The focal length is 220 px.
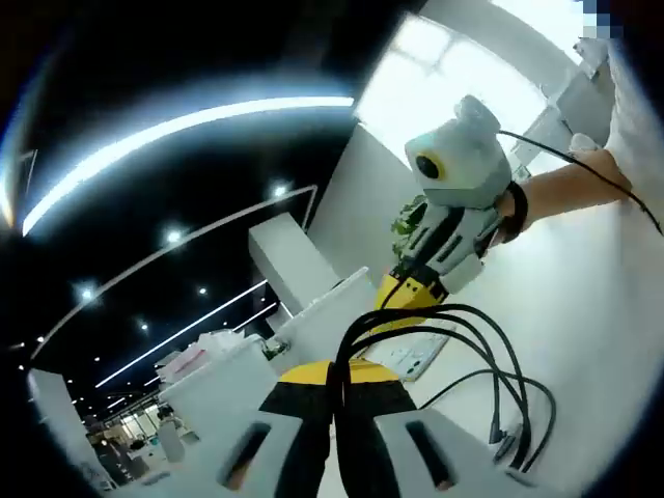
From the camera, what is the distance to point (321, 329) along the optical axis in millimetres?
674

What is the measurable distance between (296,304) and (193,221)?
6.194ft

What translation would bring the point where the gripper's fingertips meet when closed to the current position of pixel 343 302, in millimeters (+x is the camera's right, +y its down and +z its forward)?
(16, 119, 617)

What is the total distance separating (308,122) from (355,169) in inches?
40.30

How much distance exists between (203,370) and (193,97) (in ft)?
7.165

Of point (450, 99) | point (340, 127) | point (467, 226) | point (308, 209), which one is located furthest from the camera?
point (308, 209)

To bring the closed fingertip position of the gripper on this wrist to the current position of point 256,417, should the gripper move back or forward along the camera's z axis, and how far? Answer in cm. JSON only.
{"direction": "back", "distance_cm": 7.5}

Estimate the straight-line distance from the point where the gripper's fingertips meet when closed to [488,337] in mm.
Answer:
271

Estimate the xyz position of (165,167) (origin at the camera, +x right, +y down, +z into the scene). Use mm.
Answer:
(-1861, -913, 1642)

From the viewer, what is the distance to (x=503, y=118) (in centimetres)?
137.4

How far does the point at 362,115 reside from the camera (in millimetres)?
2592

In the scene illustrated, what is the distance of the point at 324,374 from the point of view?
3.36 inches

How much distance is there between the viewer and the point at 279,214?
3845mm

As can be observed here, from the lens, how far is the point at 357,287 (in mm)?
785

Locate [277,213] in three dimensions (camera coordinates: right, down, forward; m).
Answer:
(-1.124, -0.718, 3.784)

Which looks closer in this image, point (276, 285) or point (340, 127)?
point (340, 127)

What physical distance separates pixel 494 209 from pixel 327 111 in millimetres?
2997

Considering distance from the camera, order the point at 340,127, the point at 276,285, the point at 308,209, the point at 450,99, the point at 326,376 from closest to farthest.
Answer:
the point at 326,376
the point at 450,99
the point at 340,127
the point at 276,285
the point at 308,209

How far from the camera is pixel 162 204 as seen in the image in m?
1.943

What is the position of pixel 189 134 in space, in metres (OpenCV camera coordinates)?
(-1.522, -1.200, 1.574)

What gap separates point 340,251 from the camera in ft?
14.264

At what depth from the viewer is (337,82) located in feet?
7.072

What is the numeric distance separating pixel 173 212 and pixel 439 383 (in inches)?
119.55

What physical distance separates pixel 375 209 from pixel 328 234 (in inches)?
57.61

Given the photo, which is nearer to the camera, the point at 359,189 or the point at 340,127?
the point at 340,127

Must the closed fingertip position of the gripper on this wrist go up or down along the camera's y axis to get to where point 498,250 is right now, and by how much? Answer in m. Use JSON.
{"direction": "up", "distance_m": 0.058}
